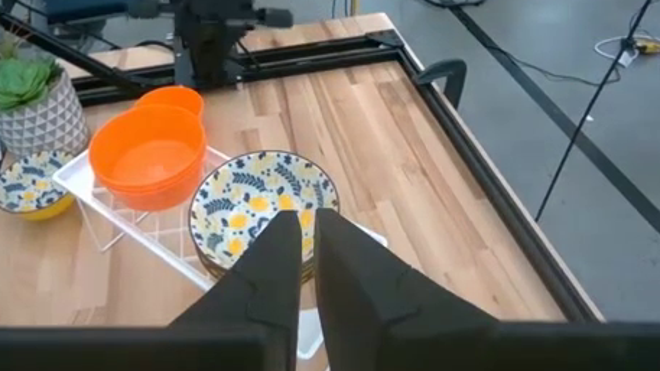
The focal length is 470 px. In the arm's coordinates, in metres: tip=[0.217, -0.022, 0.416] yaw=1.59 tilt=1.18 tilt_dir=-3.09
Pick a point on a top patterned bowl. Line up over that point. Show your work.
Top patterned bowl: pixel (269, 182)
Where the gripper would land: below the image
Offset right in the image ≈ -0.022 m
Offset up in the image ≈ 0.227 m
Image right, in the arm's axes = (cos(yaw), sin(yaw)) = (cos(1.59), sin(1.59)) = (-0.019, 1.000)
Image up, in the arm's axes = (-sin(yaw), cos(yaw)) = (-1.000, -0.019)
Move = offset right × image right + offset up × image up = -0.022 × (-0.019, 1.000) + 0.227 × (-1.000, -0.019) = (-0.227, -0.026) m
Goal = tip + move = (0.217, -0.022) + (-0.227, -0.026) = (-0.010, -0.048) m
Length of the move = √((-0.227)² + (-0.026)²) = 0.228 m
Lined up before moving (within 0.02 m)? 0.228 ≥ 0.02, so no
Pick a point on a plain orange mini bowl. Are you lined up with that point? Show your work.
Plain orange mini bowl: pixel (146, 152)
Where the gripper would land: below the image
Offset right in the image ≈ -0.160 m
Offset up in the image ≈ 0.313 m
Image right, in the arm's axes = (cos(yaw), sin(yaw)) = (cos(1.59), sin(1.59)) = (-0.019, 1.000)
Image up, in the arm's axes = (-sin(yaw), cos(yaw)) = (-1.000, -0.019)
Move = offset right × image right + offset up × image up = -0.160 × (-0.019, 1.000) + 0.313 × (-1.000, -0.019) = (-0.310, -0.166) m
Goal = tip + move = (0.217, -0.022) + (-0.310, -0.166) = (-0.093, -0.188) m
Length of the move = √((-0.310)² + (-0.166)²) = 0.352 m
Lined up (within 0.02 m)? 0.352 ≥ 0.02, so no
